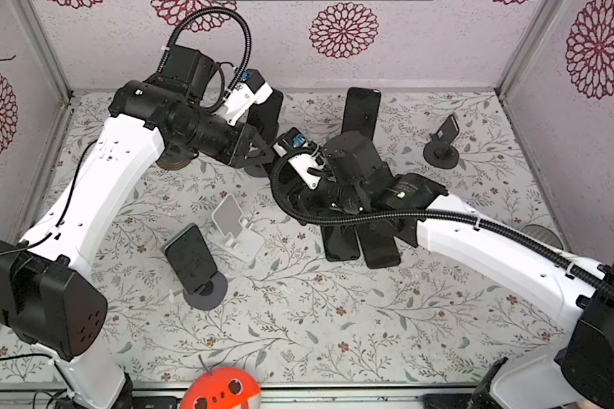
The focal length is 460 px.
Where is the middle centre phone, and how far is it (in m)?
(375, 229), 0.600 m
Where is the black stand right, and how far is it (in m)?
(441, 152), 1.075 m
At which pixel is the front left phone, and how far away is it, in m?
(189, 256), 1.023 m
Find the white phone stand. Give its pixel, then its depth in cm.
(241, 236), 94.5 cm
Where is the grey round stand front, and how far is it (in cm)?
(214, 289), 90.0 cm
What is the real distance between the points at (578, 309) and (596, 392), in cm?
9.7
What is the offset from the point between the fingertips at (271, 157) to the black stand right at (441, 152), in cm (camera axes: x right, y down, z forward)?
39.7, 0.4, 32.1
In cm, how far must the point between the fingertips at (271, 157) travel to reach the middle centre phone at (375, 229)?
22.0
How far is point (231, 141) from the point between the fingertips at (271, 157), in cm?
10.4
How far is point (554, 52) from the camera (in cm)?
109.2
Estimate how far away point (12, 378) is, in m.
0.80
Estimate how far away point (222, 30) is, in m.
1.14
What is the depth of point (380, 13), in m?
1.11
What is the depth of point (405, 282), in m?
0.91
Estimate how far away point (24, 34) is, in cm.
109.1
